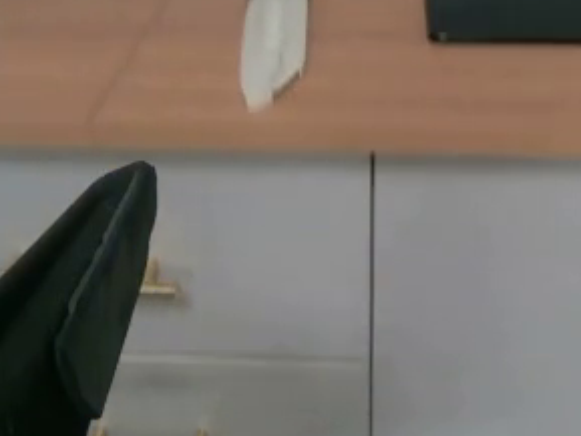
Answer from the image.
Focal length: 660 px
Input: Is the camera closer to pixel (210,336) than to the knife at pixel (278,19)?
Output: No
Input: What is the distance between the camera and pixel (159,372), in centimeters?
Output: 56.6
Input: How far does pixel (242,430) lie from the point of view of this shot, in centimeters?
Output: 63.0
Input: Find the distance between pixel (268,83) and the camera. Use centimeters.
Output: 36.5
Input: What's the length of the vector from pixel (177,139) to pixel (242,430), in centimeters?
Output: 36.5
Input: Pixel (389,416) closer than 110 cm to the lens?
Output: Yes
